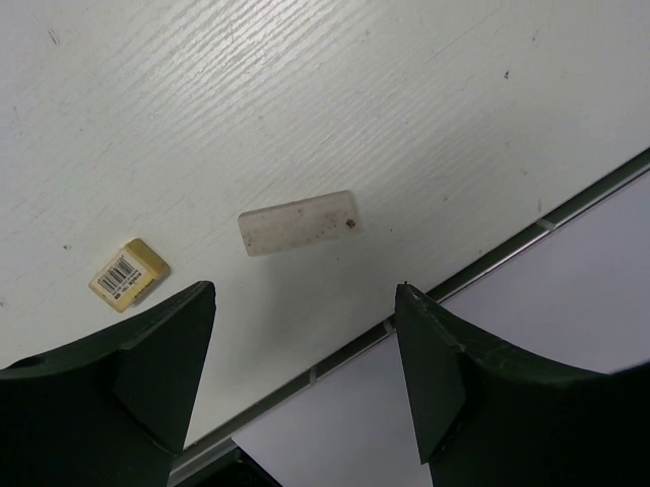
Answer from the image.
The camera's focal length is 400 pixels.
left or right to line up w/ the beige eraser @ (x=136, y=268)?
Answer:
left
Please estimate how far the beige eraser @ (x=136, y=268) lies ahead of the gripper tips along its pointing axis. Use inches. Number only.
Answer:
1.3
